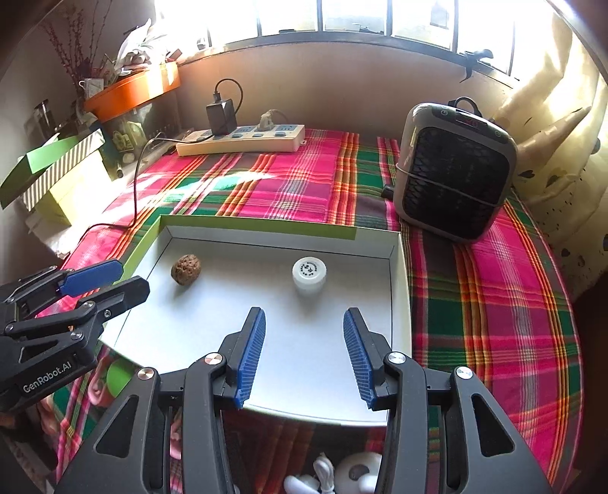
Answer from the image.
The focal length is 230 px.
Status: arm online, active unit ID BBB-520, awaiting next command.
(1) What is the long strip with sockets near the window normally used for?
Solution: It is used to supply electricity to several plugged-in devices at once.
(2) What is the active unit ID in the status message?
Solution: The active unit ID is BBB-520.
(3) What distance separates the brown walnut seen at (186, 269) from the small white capped jar seen at (309, 272)?
Solution: around 4.2 in
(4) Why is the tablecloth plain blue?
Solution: The tablecloth isn't plain blue; it has a multicoloured plaid pattern with a lot of pink.
(5) Estimate depth: point (205, 303).
Solution: around 7.4 in
(6) Give me the depth of the grey heater seen at (452, 175).
Solution: around 6.7 in
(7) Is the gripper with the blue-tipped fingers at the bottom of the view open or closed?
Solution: It is open.
(8) Work out how far the small white capped jar seen at (309, 272) is from the camera's viewpoint.
Solution: around 7.1 in
